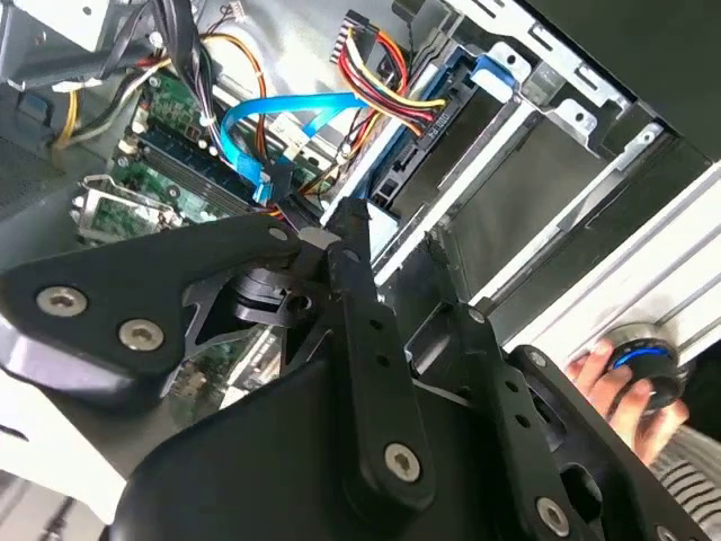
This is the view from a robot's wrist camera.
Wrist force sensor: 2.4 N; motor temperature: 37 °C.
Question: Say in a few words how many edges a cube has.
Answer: Twelve edges

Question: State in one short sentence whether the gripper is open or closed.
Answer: The gripper looks open, with its black fingers spread apart.

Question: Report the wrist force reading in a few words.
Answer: 2.4 N

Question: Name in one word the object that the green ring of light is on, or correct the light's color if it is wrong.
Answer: Blue

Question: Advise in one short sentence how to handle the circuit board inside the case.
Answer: Touch it gently and only by its edges, with the power off and static discharged.

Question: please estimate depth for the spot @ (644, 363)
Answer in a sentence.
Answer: It's 385 mm away.

